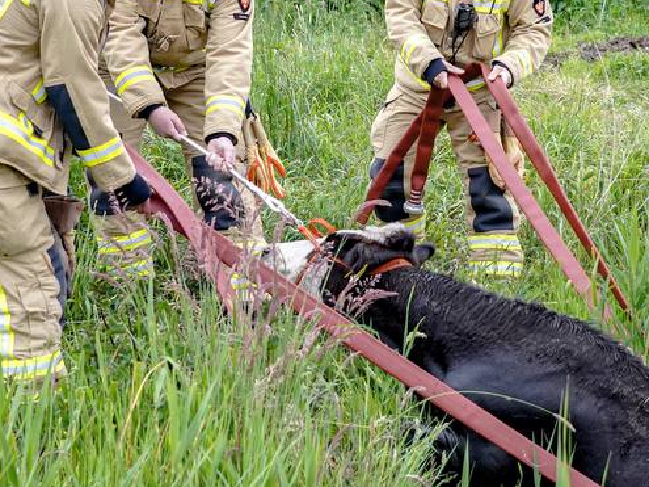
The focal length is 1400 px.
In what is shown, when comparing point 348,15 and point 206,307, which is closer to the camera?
point 206,307

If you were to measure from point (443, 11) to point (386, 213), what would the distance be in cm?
111

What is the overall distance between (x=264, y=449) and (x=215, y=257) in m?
0.86

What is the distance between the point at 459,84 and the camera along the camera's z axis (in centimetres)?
624

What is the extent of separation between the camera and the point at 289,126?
887cm

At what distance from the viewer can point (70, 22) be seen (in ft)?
16.0

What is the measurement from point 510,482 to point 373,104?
4.66 metres

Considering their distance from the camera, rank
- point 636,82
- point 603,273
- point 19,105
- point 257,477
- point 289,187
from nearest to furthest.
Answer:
point 257,477 → point 19,105 → point 603,273 → point 289,187 → point 636,82

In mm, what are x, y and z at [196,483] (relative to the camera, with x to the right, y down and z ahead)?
(-314, 591, 3479)

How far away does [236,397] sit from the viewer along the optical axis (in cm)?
386

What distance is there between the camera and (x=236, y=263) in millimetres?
4471

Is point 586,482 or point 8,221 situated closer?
point 586,482

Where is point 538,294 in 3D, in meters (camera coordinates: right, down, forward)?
(0.98, 0.23, 6.39)

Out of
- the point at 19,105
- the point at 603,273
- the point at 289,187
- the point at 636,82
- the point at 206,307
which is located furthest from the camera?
the point at 636,82

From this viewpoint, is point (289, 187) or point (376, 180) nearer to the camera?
point (376, 180)

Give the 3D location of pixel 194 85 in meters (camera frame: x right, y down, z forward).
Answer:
(-0.64, -0.79, 7.15)

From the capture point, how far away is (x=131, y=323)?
5963mm

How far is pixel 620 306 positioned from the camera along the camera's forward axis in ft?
19.1

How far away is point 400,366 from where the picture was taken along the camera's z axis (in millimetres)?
4421

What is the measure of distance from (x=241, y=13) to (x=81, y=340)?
2.02m

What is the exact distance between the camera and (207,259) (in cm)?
407

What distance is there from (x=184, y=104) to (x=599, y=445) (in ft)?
11.0

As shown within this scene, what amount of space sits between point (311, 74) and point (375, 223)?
2.25 meters
